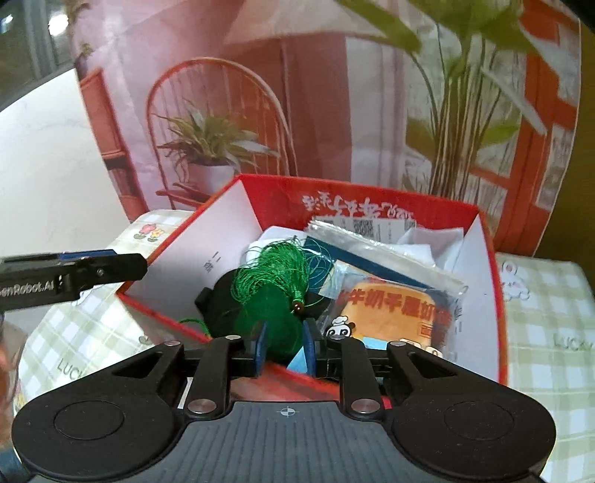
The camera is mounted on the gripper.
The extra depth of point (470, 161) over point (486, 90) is 83 mm.
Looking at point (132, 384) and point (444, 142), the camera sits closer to point (132, 384).
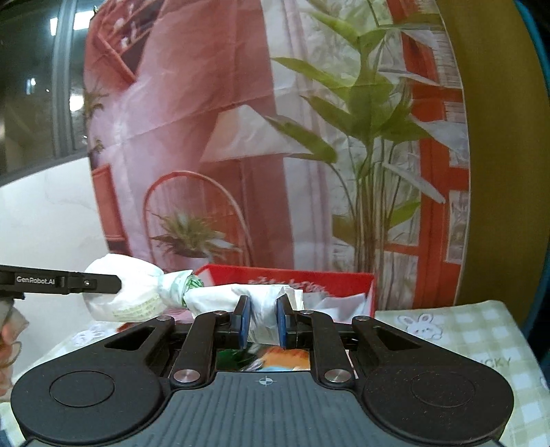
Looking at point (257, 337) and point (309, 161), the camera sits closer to point (257, 337).
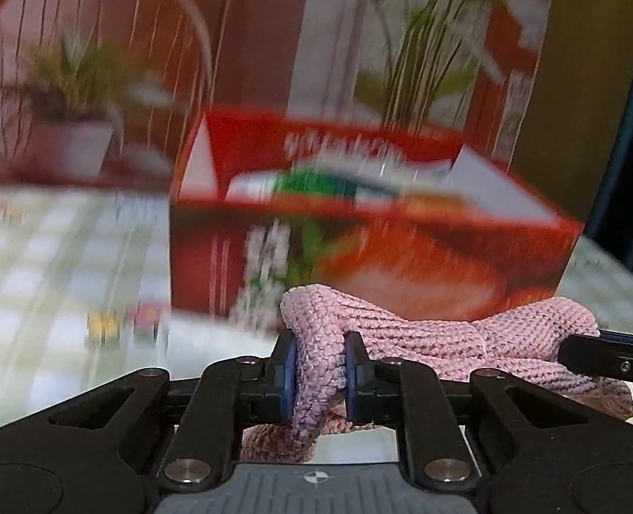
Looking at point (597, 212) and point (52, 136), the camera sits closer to point (52, 136).
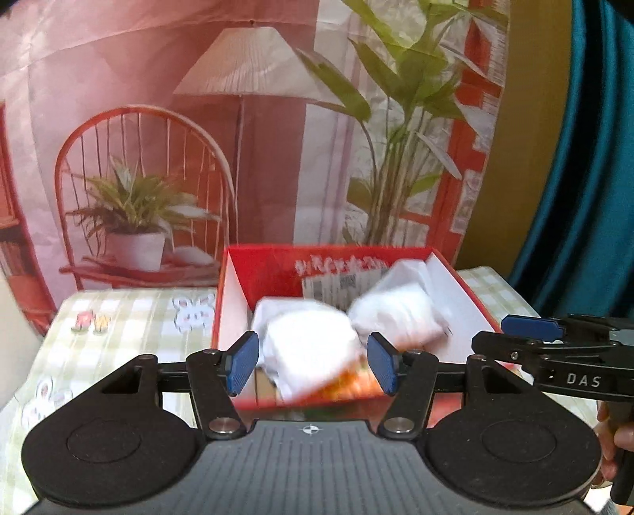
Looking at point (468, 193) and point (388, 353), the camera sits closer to point (388, 353).
